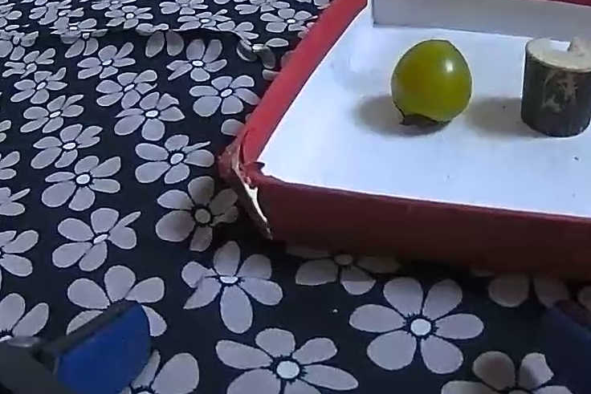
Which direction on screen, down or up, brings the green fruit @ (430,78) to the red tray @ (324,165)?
Down.
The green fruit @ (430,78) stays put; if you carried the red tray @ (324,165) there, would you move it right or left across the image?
Right.
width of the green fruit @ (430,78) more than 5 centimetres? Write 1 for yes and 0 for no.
0
